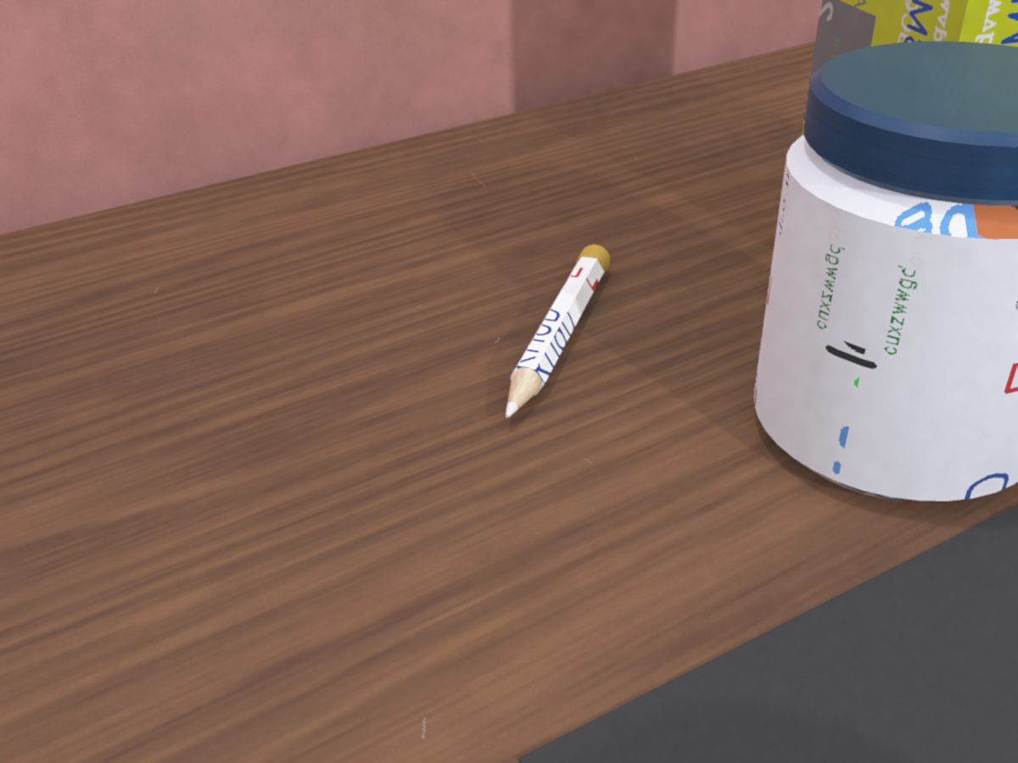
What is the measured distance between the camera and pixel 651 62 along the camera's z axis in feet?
1.738

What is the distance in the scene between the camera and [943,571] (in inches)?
8.52

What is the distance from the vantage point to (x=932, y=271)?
196mm

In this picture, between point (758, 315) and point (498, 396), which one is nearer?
point (498, 396)

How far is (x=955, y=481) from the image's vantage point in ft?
0.736

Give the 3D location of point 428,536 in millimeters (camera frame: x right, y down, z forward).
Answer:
(-20, 38, 233)

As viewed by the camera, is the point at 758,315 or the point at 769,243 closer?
the point at 758,315

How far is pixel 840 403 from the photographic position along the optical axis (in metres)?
0.224

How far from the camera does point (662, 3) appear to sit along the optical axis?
0.515 metres

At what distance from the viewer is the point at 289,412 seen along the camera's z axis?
277 millimetres

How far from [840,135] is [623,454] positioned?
0.099 meters

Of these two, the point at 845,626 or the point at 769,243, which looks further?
the point at 769,243

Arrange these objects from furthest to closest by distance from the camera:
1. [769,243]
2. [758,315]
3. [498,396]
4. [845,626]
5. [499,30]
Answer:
[499,30]
[769,243]
[758,315]
[498,396]
[845,626]

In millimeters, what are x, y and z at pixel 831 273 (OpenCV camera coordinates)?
(72, -24, 211)

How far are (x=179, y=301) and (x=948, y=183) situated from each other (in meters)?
0.251

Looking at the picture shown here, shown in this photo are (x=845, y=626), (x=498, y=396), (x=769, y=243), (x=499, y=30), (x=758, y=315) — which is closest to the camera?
(x=845, y=626)

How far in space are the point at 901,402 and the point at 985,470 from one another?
30 mm

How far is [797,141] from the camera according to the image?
0.232 meters

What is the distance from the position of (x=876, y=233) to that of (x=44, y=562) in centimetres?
20.6

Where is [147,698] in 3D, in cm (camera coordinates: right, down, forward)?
(-7.5, 6.6, 19.7)

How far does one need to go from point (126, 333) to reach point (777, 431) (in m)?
0.212

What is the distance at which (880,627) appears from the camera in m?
0.204
